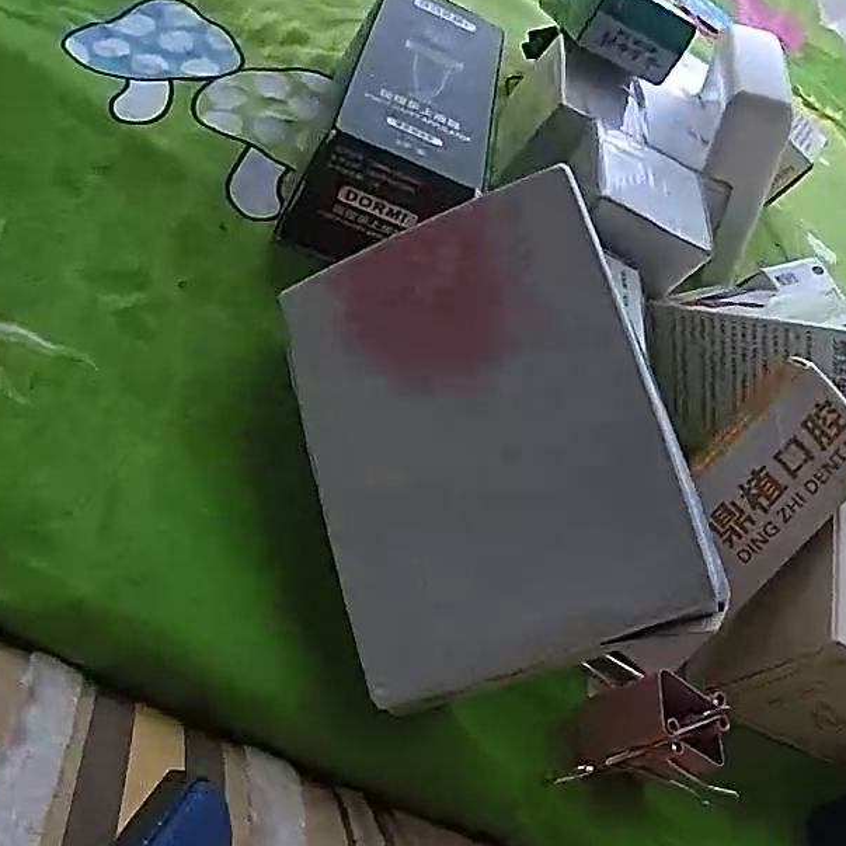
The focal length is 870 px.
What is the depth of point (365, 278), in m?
0.16
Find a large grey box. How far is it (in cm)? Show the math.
Pixel: (508, 501)
Edges: (320, 497), (651, 386)
Size in pixels = √((651 - 320)² + (497 - 386)²) = 349 px
Real size ≈ 6.4 cm
Depth = focal length × real size / size in pixels = 870 × 6.4 / 349 = 16.0 cm
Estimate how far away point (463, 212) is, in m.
0.16
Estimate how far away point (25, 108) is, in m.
0.17
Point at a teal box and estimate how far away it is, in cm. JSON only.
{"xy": [594, 2], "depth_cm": 22.4}
